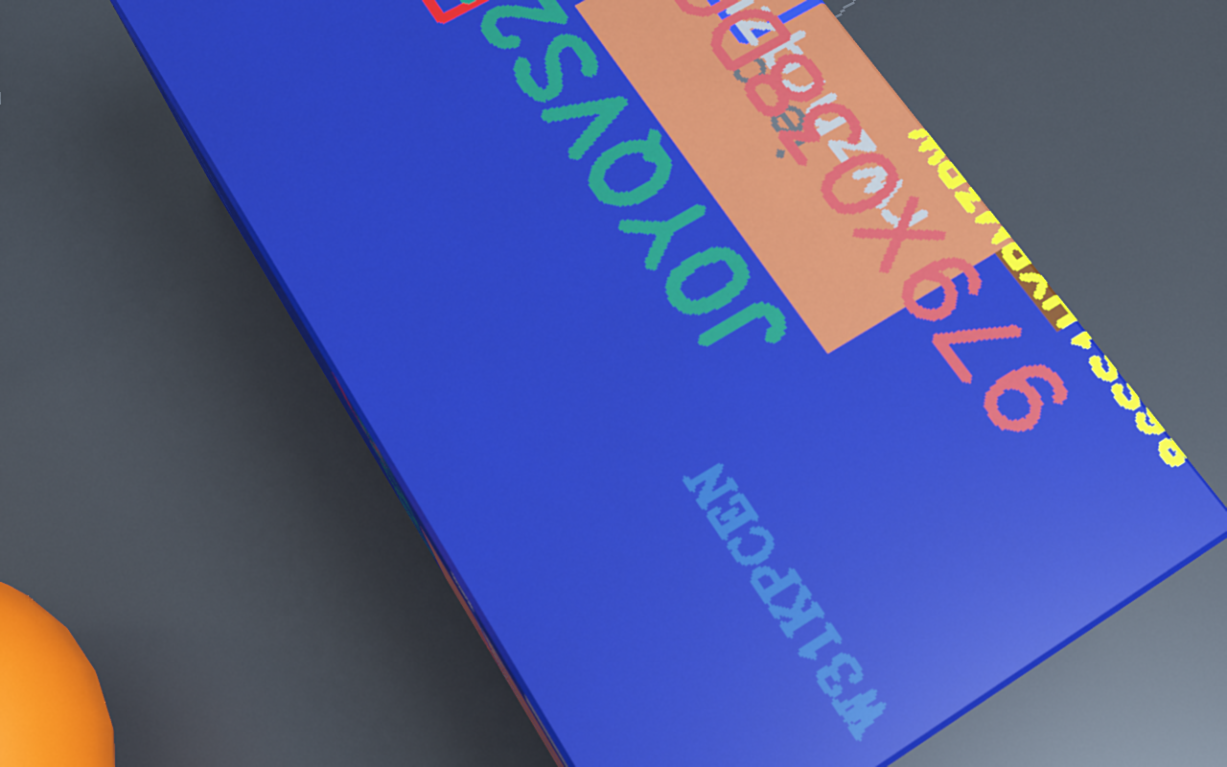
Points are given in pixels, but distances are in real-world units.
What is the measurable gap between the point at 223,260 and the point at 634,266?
10.3cm

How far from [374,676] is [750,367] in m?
0.092

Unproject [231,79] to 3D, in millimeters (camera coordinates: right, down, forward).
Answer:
(-57, -45, 215)

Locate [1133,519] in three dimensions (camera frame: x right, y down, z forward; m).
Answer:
(0.069, 0.018, 0.192)

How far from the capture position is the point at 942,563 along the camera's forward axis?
19.0cm

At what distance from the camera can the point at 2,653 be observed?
201mm

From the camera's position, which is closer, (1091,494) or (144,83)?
(1091,494)

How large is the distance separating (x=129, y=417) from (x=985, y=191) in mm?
166

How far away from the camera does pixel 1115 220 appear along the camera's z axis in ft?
0.905

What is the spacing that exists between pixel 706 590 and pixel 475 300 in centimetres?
5.2

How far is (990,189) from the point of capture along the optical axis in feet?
0.913

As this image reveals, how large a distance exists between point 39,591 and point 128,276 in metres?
0.060

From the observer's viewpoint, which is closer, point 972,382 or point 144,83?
point 972,382

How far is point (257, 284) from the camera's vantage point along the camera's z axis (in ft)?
0.890

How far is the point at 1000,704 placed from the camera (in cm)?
24.5

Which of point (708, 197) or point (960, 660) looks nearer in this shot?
point (960, 660)

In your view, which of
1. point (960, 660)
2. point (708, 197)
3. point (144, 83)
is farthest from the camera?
point (144, 83)

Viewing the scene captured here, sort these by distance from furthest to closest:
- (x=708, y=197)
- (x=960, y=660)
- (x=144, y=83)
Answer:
(x=144, y=83) → (x=708, y=197) → (x=960, y=660)

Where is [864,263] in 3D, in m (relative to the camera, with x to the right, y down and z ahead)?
(0.036, -0.017, 0.205)

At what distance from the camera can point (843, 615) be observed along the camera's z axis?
0.188m

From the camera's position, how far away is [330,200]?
208 millimetres

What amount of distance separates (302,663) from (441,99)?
0.100 metres

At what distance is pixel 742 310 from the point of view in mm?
202
